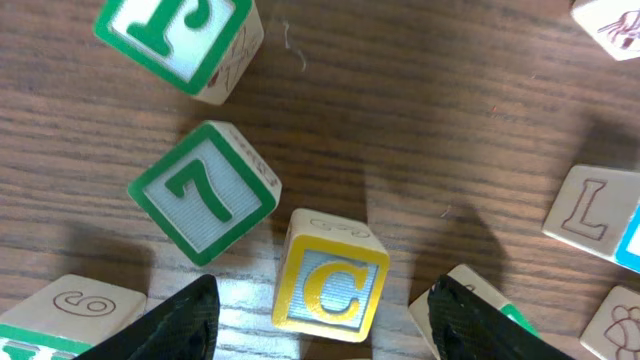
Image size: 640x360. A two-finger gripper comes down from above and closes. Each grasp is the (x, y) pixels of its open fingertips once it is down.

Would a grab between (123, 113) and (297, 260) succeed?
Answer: No

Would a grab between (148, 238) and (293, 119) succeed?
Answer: Yes

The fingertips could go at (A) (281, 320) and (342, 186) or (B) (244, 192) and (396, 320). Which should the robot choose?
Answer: A

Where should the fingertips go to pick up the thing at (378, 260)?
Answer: [[299, 352], [352, 160]]

